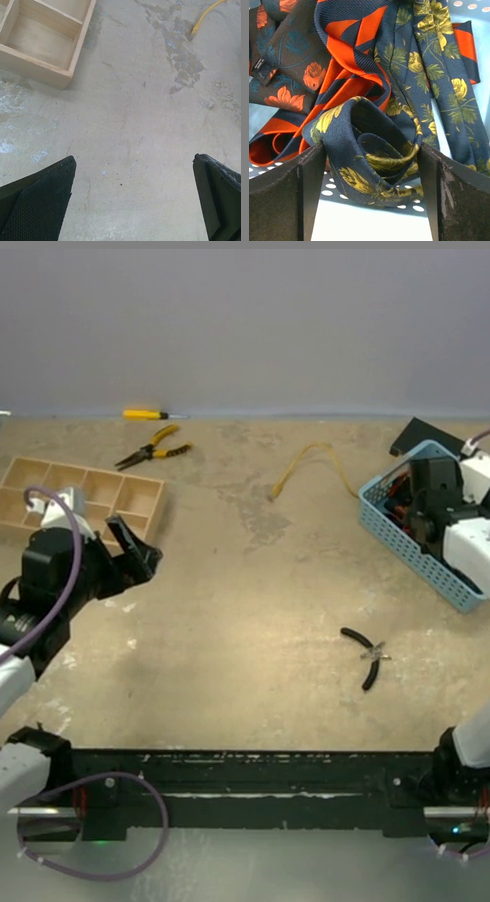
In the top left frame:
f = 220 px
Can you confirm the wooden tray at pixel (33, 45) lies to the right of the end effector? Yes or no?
No
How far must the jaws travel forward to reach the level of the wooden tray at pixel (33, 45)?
17.9 cm
